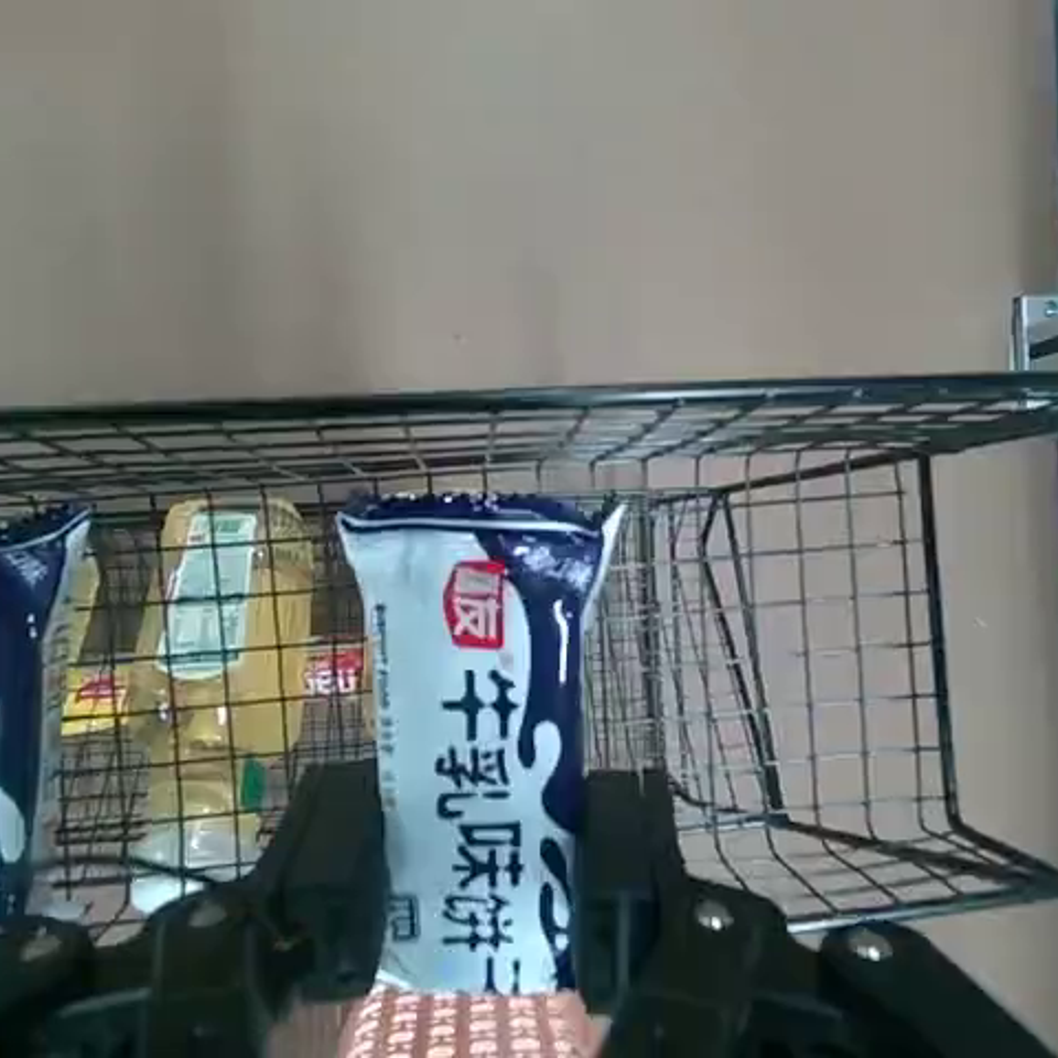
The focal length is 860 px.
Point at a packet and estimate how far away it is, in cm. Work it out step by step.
Location: (477, 739)
Opposite edges: (479, 499), (479, 992)
Apparent size = 992 - 499 = 493 px
Physical size ≈ 7.3 cm
Depth = focal length * physical size / apparent size = 860 * 7.3 / 493 = 12.7 cm
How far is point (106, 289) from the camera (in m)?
0.53
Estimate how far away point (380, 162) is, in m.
0.54
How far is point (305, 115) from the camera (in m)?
0.54
